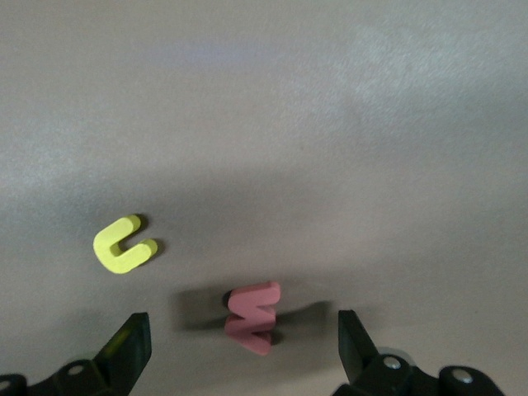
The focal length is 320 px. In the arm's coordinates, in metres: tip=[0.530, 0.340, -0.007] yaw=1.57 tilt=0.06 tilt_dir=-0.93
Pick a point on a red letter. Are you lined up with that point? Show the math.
Red letter: pixel (253, 316)
Going straight down, the gripper lands at: (244, 315)
Error right in the image: about 0.006 m
Error up in the image: about 0.004 m
Image right, in the arm's axes = (cos(yaw), sin(yaw)) = (cos(1.57), sin(1.57)) = (0.001, 1.000)
Image up, in the arm's axes = (-sin(yaw), cos(yaw)) = (-1.000, 0.001)
Move = error right * image right + error up * image up = 0.006 * (0.001, 1.000) + 0.004 * (-1.000, 0.001) = (-0.004, 0.006) m
Target = tip + move = (0.530, 0.340) + (-0.004, 0.006) = (0.526, 0.346) m
Distance to move = sqrt((-0.004)^2 + 0.006^2) = 0.007 m
Lined up (within 0.02 m)? 0.007 < 0.02, so yes
